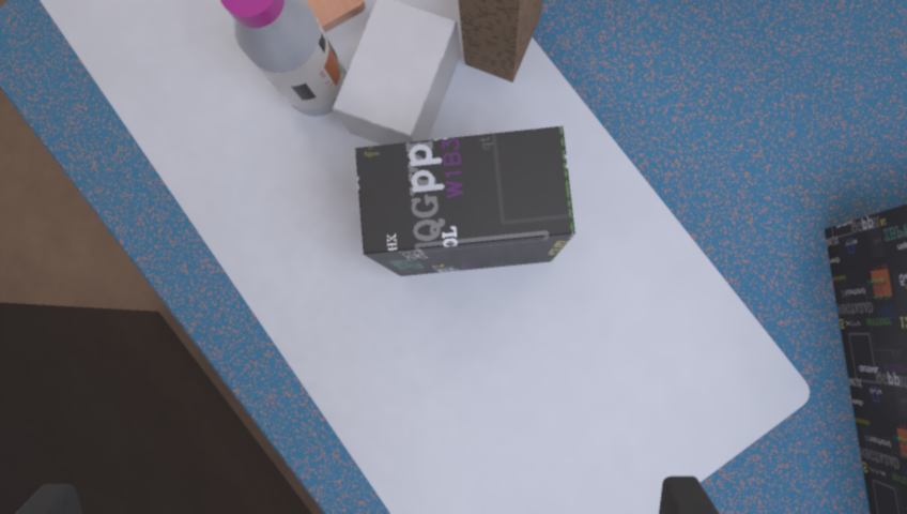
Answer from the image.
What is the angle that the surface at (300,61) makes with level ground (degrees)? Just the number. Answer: 90
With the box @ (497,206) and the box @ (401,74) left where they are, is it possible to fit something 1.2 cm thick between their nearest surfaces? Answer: yes
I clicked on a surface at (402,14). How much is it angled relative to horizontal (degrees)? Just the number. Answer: 0
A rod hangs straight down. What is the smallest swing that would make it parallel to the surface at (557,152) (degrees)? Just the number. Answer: 90
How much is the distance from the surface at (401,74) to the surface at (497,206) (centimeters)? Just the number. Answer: 13.8
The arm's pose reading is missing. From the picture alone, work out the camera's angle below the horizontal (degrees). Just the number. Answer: 83
